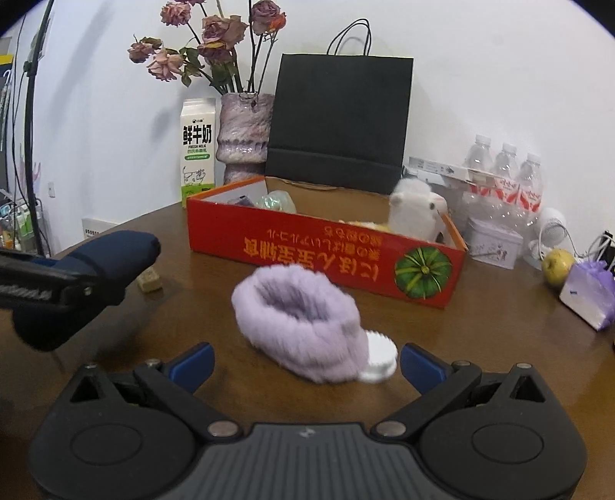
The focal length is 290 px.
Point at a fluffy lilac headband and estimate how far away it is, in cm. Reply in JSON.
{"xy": [327, 344], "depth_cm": 15.4}
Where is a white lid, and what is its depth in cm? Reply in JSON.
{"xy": [481, 226], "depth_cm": 41.2}
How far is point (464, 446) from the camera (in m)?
0.04
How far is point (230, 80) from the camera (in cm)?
44.8
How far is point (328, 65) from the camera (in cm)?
40.6
